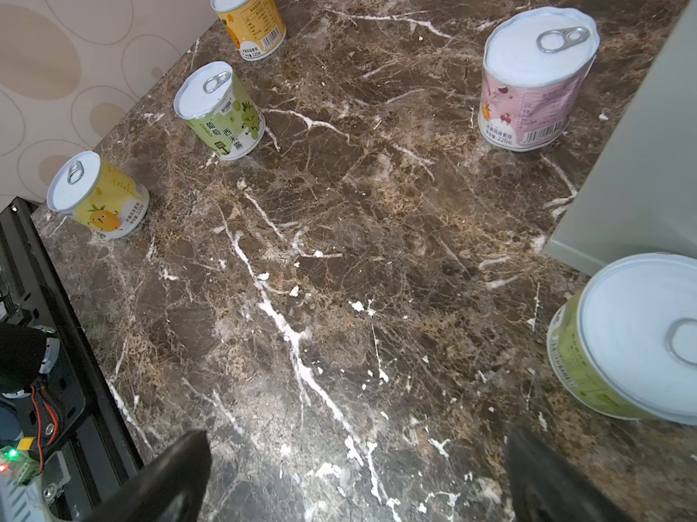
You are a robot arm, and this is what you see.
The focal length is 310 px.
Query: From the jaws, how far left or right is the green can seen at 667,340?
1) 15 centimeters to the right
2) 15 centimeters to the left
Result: 1
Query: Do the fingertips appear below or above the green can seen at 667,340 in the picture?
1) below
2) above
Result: 1
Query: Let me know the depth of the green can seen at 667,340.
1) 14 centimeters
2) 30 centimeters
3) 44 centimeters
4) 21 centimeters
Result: 1
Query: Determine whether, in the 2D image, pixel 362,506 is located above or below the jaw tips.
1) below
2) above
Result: 1
